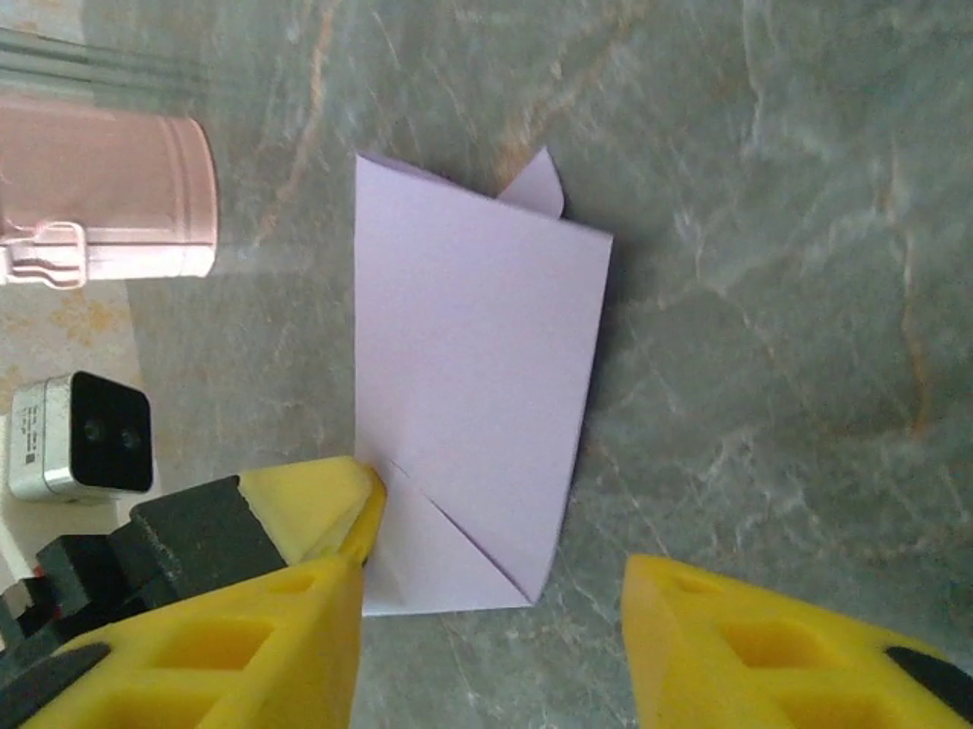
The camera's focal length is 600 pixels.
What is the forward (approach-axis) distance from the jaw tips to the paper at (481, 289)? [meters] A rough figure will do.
Around 0.08 meters forward.
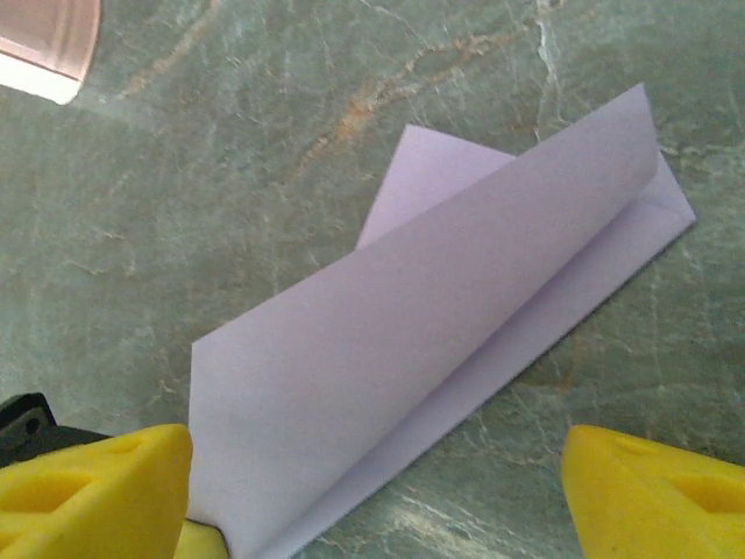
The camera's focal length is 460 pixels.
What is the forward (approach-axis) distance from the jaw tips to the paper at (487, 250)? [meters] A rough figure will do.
Around 0.02 meters forward.
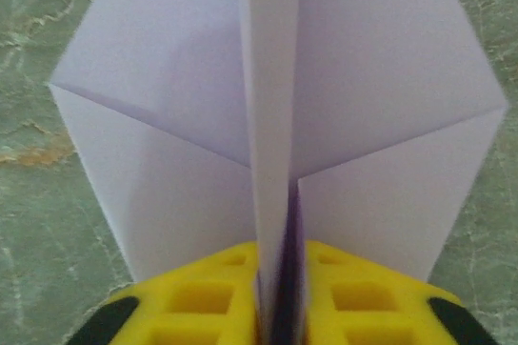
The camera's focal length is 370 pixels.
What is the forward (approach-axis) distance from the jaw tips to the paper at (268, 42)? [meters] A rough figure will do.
Around 0.03 meters forward.
